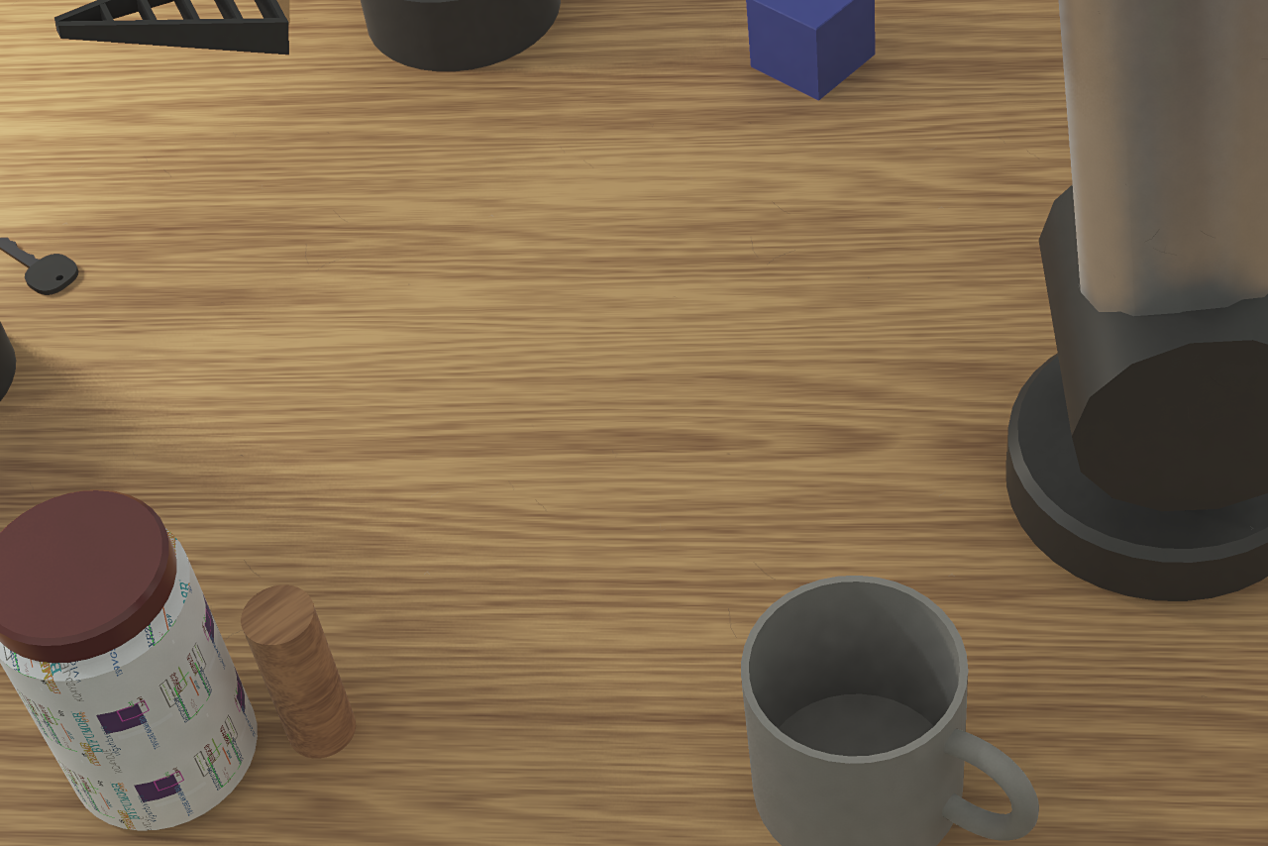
Taking depth into account, the mug at pixel <867, 700> and the jar at pixel <121, 660> are 300 mm apart.
From where the picture was taken, the jar at pixel <121, 660> is about 753 mm away.
Measured from the camera, the key at pixel <43, 269> is 1067 mm away.
Seen from the camera, the cylinder at pixel <298, 670> lies at a depth of 808 mm.
Checking pixel <854, 745> against pixel <772, 286>, the one with less depth is pixel <854, 745>.
Checking pixel <884, 52> against the mug at pixel <867, 700>, the farther from the camera turns out to be pixel <884, 52>.
